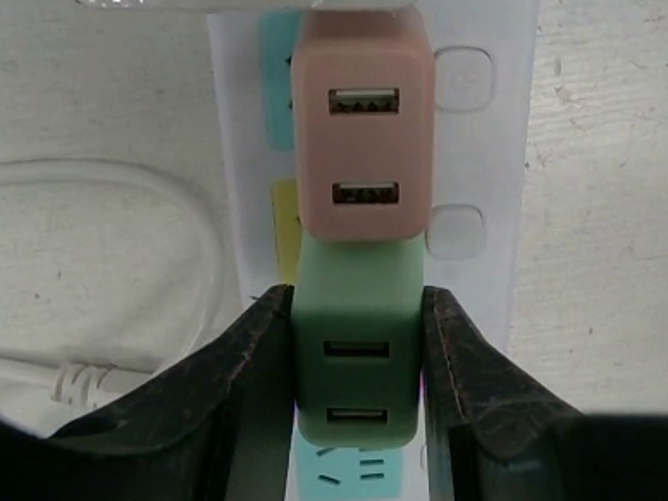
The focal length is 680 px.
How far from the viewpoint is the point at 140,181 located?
0.682 ft

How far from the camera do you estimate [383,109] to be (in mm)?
121

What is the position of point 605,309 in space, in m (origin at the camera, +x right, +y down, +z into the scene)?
(0.094, 0.020, 0.229)

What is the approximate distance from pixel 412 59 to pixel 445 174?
6.2 cm

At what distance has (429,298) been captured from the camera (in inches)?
5.21

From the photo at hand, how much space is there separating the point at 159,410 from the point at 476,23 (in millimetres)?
116

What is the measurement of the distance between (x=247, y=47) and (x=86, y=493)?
0.129 meters

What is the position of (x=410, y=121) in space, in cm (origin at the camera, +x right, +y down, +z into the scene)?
(1.4, -2.3, 12.1)

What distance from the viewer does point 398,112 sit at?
0.120m

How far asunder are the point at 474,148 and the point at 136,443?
12.5 centimetres

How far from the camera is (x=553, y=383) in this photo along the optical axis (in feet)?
0.802

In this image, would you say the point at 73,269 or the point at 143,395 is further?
the point at 73,269

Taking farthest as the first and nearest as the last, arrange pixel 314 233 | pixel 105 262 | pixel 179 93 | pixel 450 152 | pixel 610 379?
1. pixel 610 379
2. pixel 105 262
3. pixel 179 93
4. pixel 450 152
5. pixel 314 233

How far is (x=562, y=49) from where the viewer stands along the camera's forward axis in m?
0.187

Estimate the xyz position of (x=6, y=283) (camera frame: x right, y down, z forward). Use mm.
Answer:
(-105, 10, 226)

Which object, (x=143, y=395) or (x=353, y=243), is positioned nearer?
(x=143, y=395)

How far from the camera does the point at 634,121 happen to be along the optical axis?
0.197 meters

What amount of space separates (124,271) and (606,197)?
15.6 cm

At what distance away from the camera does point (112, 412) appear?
0.083m

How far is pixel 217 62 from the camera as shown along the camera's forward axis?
0.161 meters

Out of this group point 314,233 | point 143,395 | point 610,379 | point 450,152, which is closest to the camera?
point 143,395

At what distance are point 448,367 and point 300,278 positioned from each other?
0.152 ft

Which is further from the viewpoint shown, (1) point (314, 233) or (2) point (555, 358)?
(2) point (555, 358)
